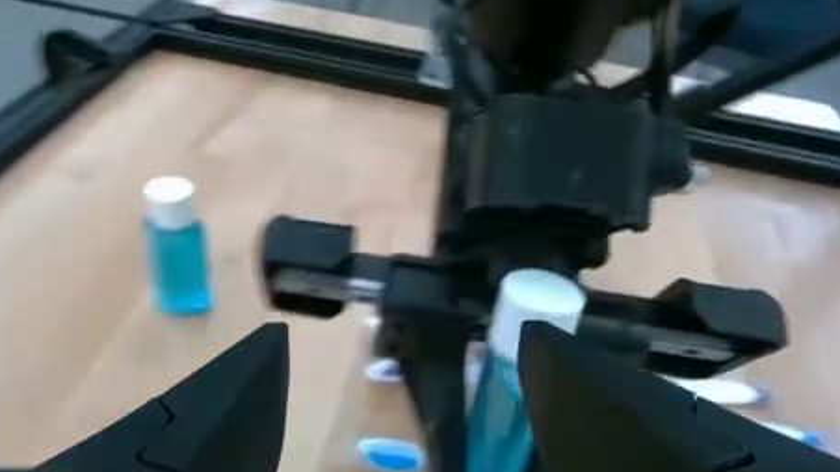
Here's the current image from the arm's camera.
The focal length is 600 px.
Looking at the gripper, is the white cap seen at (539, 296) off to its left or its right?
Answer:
right
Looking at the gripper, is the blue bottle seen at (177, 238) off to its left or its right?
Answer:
left
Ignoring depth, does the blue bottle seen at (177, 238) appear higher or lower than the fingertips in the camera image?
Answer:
higher
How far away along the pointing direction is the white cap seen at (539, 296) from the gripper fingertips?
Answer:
approximately 2.1 in
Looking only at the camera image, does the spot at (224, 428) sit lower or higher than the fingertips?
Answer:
lower
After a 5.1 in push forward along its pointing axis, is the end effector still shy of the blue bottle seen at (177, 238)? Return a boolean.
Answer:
true
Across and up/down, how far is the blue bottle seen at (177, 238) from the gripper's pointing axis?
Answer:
left: 4.0 in, down: 2.3 in
